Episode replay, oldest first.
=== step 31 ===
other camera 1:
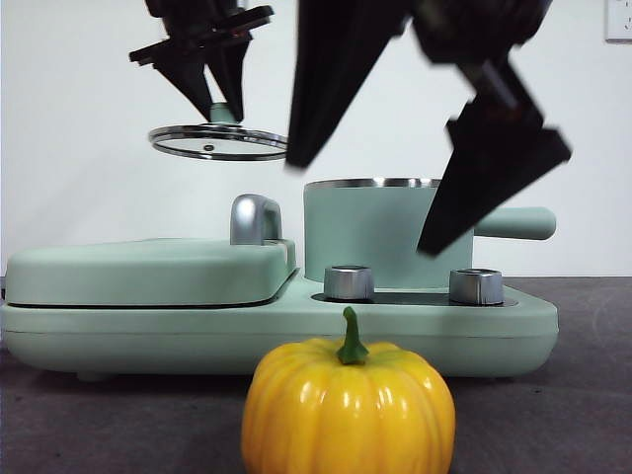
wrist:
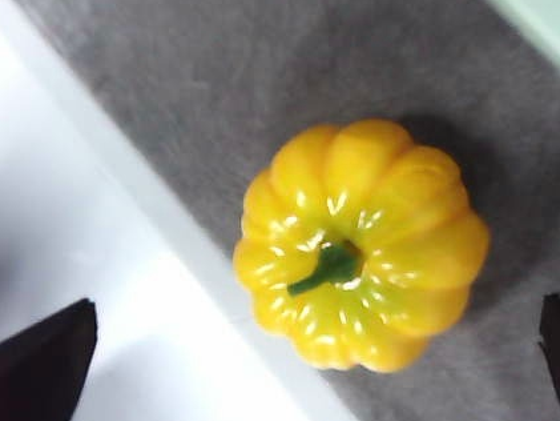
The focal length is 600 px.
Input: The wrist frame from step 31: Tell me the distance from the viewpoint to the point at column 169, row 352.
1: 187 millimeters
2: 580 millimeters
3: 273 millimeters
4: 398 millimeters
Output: 3
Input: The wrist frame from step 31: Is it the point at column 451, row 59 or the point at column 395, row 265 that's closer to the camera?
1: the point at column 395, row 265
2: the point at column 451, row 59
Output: 1
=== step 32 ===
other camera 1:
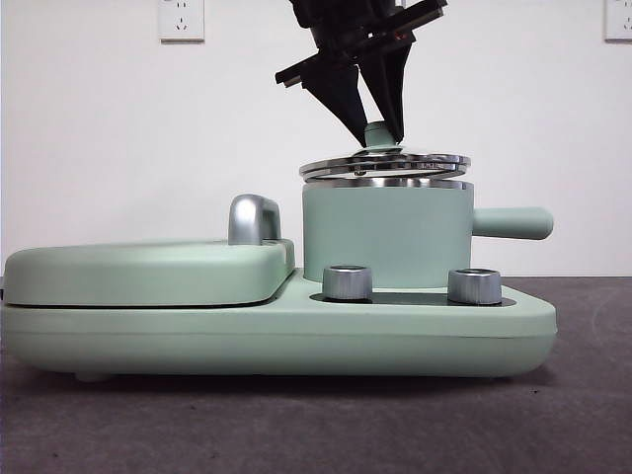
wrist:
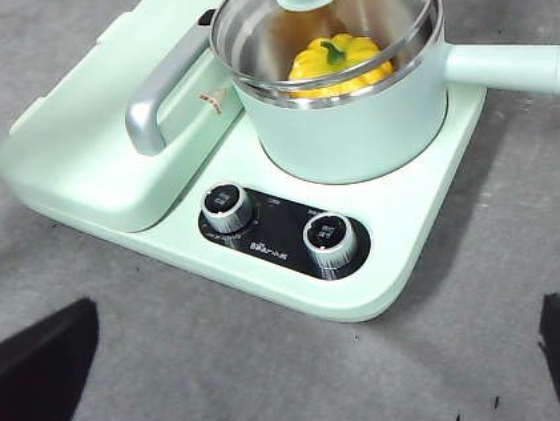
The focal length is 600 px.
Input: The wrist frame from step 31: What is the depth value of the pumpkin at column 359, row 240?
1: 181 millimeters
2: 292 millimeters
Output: 1
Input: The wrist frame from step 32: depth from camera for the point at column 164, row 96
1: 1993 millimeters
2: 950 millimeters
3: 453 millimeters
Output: 3
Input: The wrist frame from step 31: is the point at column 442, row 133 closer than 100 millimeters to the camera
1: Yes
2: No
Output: 2
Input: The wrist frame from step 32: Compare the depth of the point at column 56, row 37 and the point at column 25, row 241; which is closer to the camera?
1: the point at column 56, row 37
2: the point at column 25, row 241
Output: 2
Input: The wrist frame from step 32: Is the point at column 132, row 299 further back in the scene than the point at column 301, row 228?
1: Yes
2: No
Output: 1
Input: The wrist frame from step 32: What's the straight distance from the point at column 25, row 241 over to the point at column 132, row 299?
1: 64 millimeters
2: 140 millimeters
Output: 2
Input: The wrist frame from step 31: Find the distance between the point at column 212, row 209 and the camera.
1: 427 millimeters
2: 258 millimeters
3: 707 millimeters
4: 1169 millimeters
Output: 2
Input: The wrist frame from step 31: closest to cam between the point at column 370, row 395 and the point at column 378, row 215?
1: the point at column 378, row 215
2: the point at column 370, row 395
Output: 1
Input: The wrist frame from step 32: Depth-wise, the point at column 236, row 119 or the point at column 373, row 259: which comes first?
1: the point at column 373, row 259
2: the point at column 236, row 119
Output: 1
